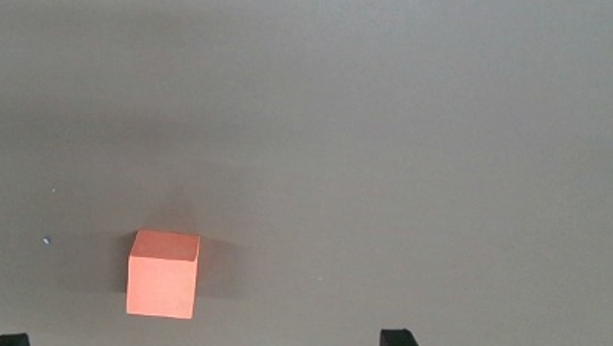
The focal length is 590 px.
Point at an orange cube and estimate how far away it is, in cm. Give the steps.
Position in the image: (162, 276)
Edge pixels: (159, 316), (166, 232)
Span in the image = √((166 - 159)² + (316 - 232)²) = 84 px
Actual span ≈ 8.0 cm
Distance = focal length × actual span / span in the image = 590 × 8.0 / 84 = 56.2 cm
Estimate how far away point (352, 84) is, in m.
0.559
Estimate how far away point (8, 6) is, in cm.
53.8
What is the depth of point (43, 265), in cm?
60.6
